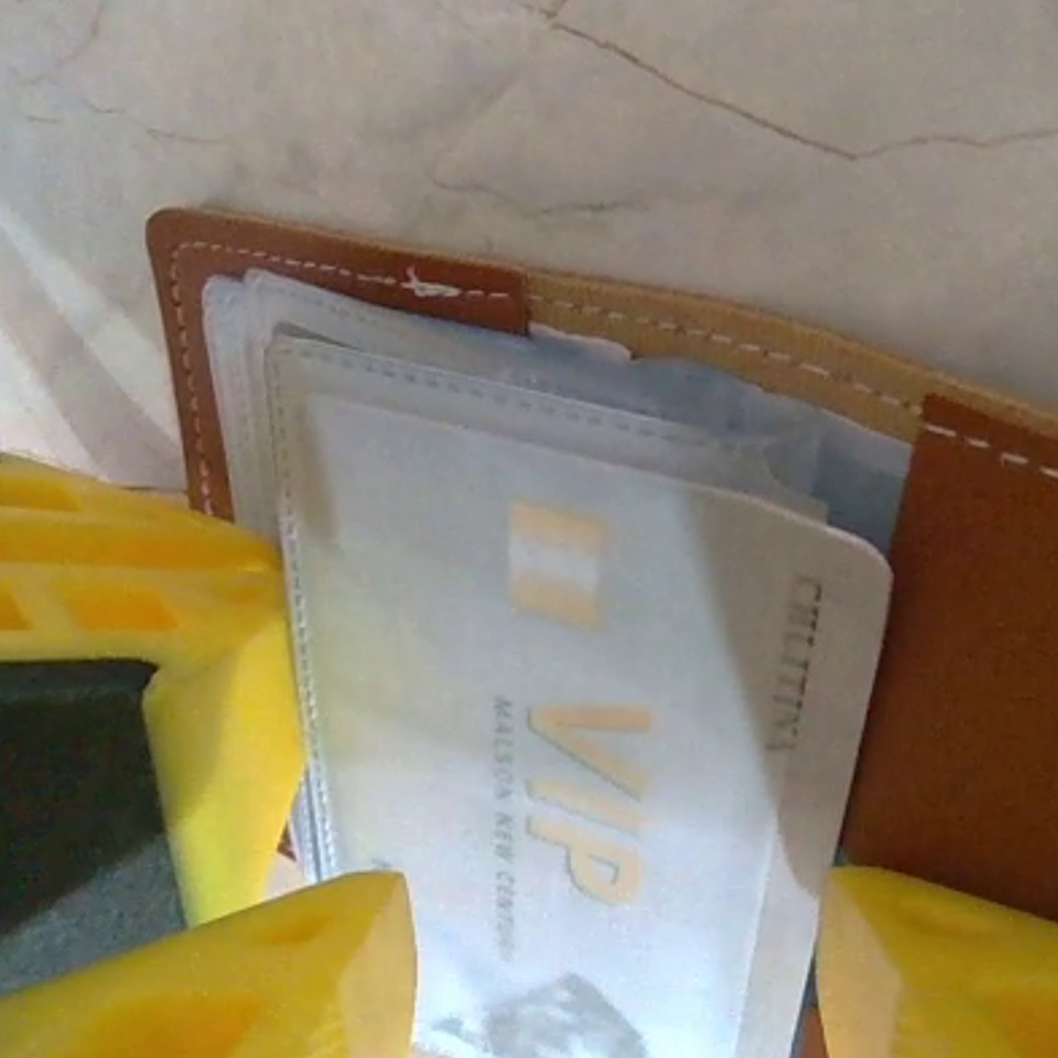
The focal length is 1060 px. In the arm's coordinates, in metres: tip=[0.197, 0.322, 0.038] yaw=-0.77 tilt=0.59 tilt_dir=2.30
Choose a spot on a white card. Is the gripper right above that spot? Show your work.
White card: pixel (555, 765)
Spot straight below the gripper: (686, 840)
Gap right in the image ≈ -0.015 m
Gap up in the image ≈ 0.004 m
Image right, in the arm's axes = (cos(yaw), sin(yaw)) = (cos(-0.77), sin(-0.77)) = (0.718, -0.696)
Image up, in the arm's axes = (-sin(yaw), cos(yaw)) = (0.696, 0.718)
Move = gap right × image right + gap up × image up = -0.015 × (0.718, -0.696) + 0.004 × (0.696, 0.718) = (-0.008, 0.013) m
Goal = tip + move = (0.197, 0.322) + (-0.008, 0.013) = (0.189, 0.335) m
Distance to move = √((-0.008)² + 0.013²) = 0.015 m
Lined up (within 0.02 m)? 0.015 < 0.02, so yes
